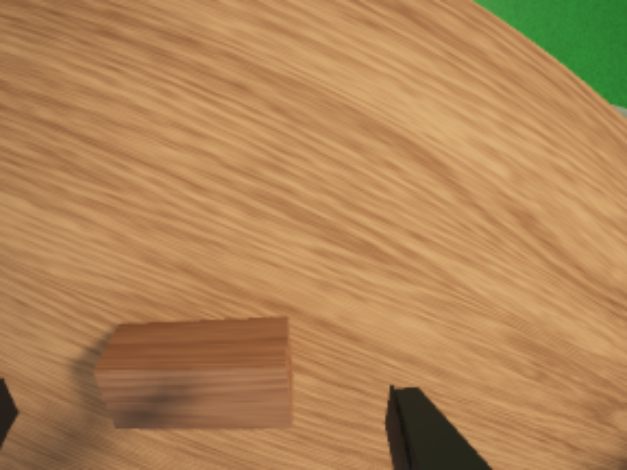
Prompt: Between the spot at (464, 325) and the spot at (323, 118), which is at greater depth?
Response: spot at (464, 325)

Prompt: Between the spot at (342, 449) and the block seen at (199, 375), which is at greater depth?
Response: spot at (342, 449)

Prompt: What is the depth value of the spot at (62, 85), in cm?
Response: 19.1

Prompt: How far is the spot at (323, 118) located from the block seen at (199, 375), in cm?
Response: 12.7

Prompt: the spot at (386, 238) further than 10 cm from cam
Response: yes

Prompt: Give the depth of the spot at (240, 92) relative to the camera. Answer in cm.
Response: 19.8

